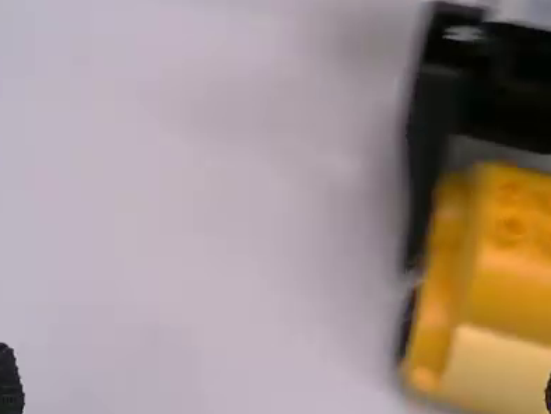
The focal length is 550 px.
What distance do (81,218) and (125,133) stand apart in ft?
0.177

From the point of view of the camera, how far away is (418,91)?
0.661 feet

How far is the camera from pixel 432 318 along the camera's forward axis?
0.189 m

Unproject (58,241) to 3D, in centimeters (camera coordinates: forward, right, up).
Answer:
(24.1, -9.5, -1.5)

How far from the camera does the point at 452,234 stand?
8.21 inches

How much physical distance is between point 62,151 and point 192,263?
0.095 metres

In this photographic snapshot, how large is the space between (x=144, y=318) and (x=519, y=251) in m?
0.141

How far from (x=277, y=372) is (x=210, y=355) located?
1.03 inches

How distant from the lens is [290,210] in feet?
0.821

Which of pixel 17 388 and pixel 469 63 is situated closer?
pixel 17 388

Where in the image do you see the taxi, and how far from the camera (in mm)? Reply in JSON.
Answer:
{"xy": [523, 266], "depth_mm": 171}

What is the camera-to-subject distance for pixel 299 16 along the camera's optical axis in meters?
0.338

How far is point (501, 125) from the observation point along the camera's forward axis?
0.238 meters

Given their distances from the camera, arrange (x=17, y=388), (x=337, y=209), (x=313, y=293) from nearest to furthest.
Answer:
(x=17, y=388) < (x=313, y=293) < (x=337, y=209)

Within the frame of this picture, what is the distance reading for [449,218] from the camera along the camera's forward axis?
212 mm

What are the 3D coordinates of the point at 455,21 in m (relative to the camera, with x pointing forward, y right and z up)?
(0.209, 0.071, 0.073)

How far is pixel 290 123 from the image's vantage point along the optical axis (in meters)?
0.282

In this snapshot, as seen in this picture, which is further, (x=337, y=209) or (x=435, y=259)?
(x=337, y=209)
